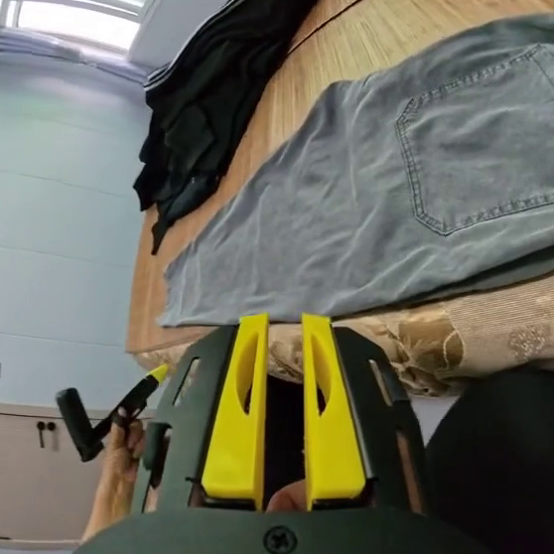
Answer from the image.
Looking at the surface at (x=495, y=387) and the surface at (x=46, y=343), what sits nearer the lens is the surface at (x=495, y=387).
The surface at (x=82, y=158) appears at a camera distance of 1560mm.
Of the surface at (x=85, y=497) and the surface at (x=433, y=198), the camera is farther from the surface at (x=85, y=497).
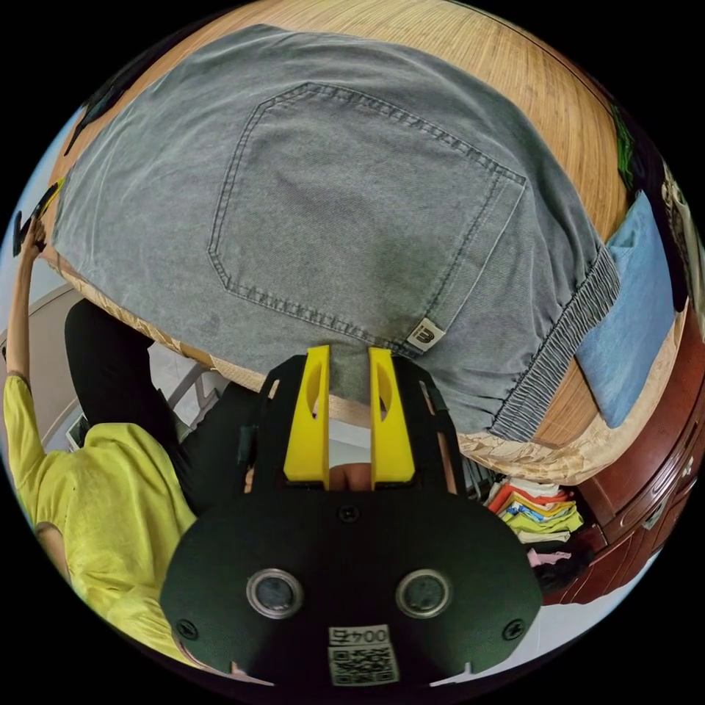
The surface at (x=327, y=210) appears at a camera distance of 112mm.
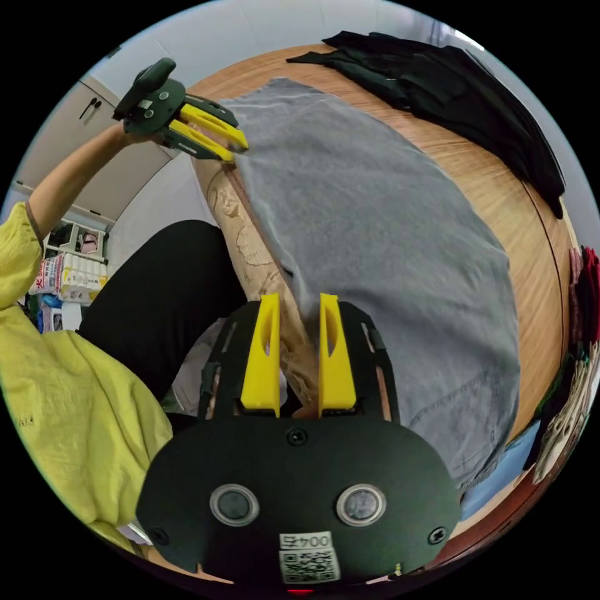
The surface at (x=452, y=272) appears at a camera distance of 166mm.
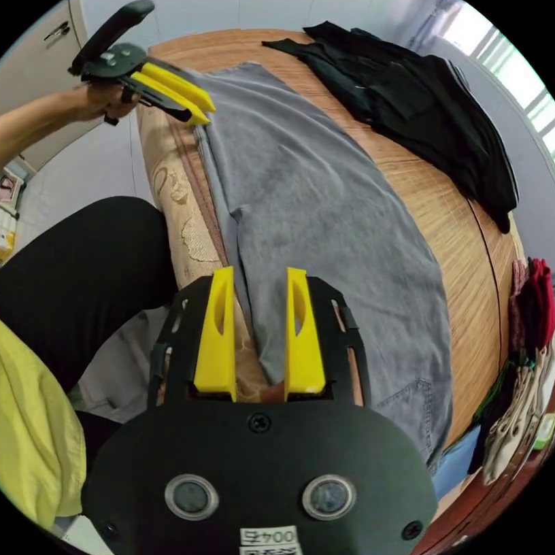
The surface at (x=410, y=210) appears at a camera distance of 289mm.
